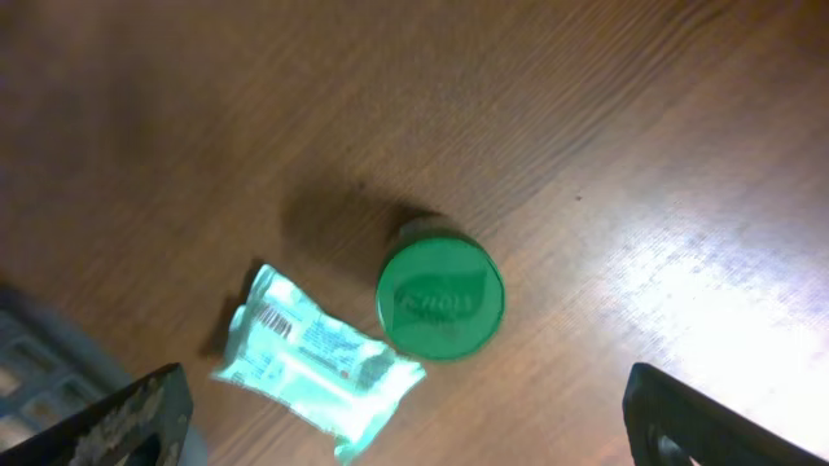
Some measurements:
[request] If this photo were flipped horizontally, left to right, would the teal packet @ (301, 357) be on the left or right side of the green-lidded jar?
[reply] right
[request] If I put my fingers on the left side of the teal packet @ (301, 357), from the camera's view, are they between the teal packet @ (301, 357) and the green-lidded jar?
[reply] no
